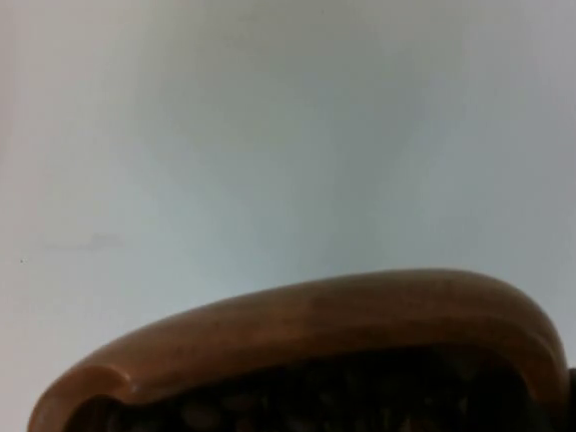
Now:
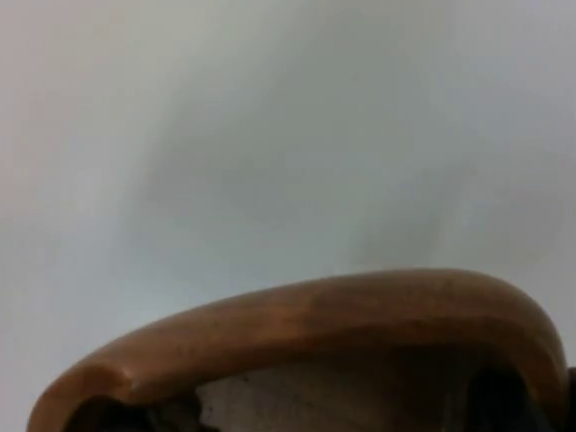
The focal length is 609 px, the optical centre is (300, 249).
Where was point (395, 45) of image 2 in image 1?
out of view
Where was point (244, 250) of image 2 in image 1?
[55, 120]
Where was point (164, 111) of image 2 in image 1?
out of view
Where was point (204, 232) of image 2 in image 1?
[21, 112]
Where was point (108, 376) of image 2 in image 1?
on the gripper
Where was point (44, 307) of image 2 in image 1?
out of view
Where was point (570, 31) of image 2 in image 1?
out of view
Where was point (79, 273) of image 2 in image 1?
out of view
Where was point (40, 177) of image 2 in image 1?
out of view
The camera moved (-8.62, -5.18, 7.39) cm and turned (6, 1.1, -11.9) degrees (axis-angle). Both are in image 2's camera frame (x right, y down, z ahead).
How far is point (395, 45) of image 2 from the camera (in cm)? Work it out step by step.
Match in image 1: out of view, so can't triangulate
Depth by eye ≈ 21.2 cm
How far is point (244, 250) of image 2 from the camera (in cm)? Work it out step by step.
Match in image 1: (55, 120)
Lens distortion: small
Corrected for the turn = (55, 120) rotated by (-6, -1.1, 11.9) degrees = (72, 136)
Disparity in x = 72 − 244 = -172 px
Pixels from centre = 72 − 300 = -228 px
Depth = (focal length × move right − pixels from centre × move ahead) / disparity = (609 × (-8.62) − (-228) × 7.39) / (-172) = (-5249.58 − (-1684.92)) / (-172) = -3564.66 / (-172) = 20.7 cm
